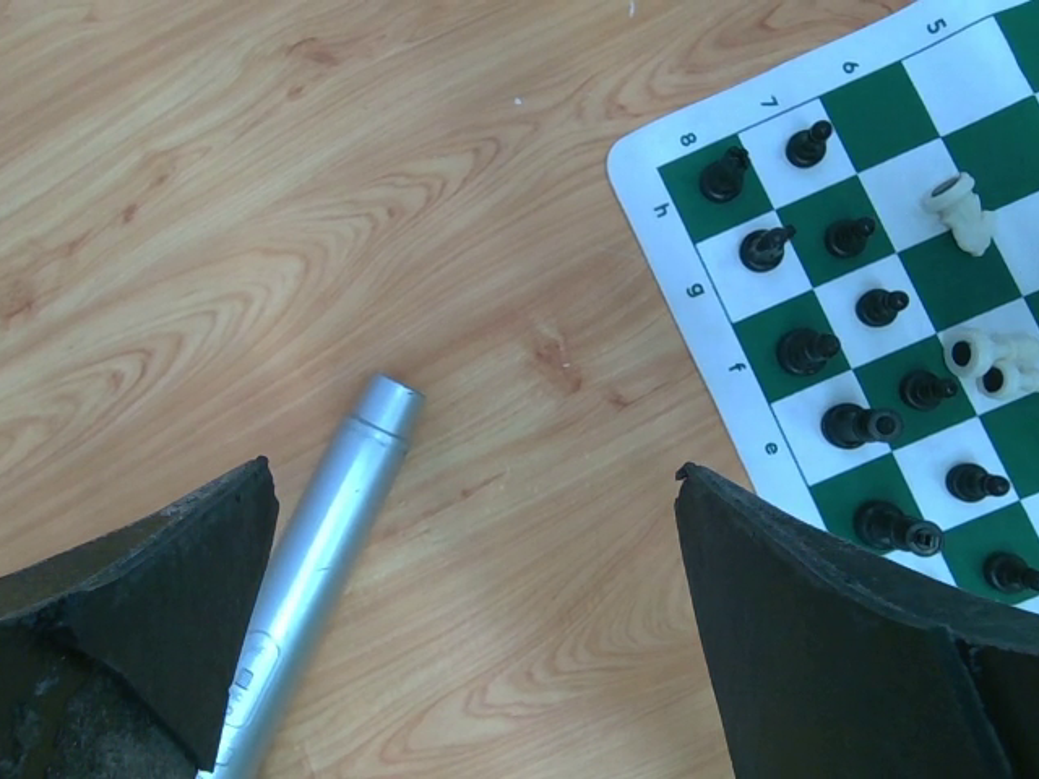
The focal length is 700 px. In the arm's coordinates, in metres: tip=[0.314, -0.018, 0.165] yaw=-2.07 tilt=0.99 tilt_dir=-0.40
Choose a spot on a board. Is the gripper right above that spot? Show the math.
Board: pixel (997, 90)
Going straight down, the gripper lands at: (525, 470)
Error right in the image: about 0.195 m
Error up in the image: about 0.161 m
Image right, in the arm's axes = (cos(yaw), sin(yaw)) = (cos(-2.07), sin(-2.07)) = (-0.479, -0.878)
Image up, in the arm's axes = (-sin(yaw), cos(yaw)) = (0.878, -0.479)
Move = error right * image right + error up * image up = 0.195 * (-0.479, -0.878) + 0.161 * (0.878, -0.479) = (0.048, -0.248) m
New position = tip + move = (0.314, -0.018) + (0.048, -0.248) = (0.362, -0.266) m
Distance to move = sqrt(0.048^2 + (-0.248)^2) = 0.253 m
Lined up (within 0.02 m)? 0.253 >= 0.02, so no
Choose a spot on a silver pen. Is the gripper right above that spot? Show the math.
Silver pen: pixel (319, 547)
Going straight down, the gripper lands at: (525, 470)
Error right in the image: about -0.080 m
Error up in the image: about -0.031 m
Image right, in the arm's axes = (cos(yaw), sin(yaw)) = (cos(-2.07), sin(-2.07)) = (-0.479, -0.878)
Image up, in the arm's axes = (-sin(yaw), cos(yaw)) = (0.878, -0.479)
Move = error right * image right + error up * image up = -0.080 * (-0.479, -0.878) + (-0.031) * (0.878, -0.479) = (0.011, 0.085) m
New position = tip + move = (0.314, -0.018) + (0.011, 0.085) = (0.325, 0.067) m
Distance to move = sqrt(0.011^2 + 0.085^2) = 0.086 m
Lined up (within 0.02 m)? 0.086 >= 0.02, so no
